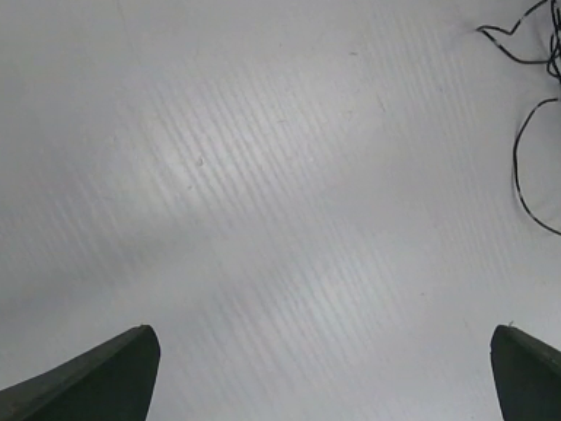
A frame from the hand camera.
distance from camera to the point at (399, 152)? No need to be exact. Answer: roughly 27 cm
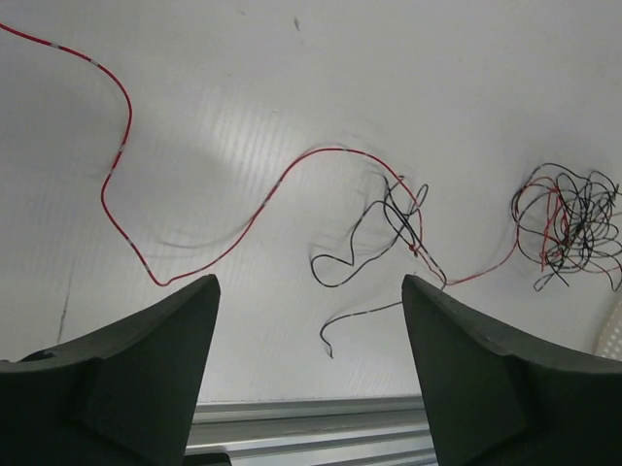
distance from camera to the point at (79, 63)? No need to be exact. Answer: roughly 19 cm
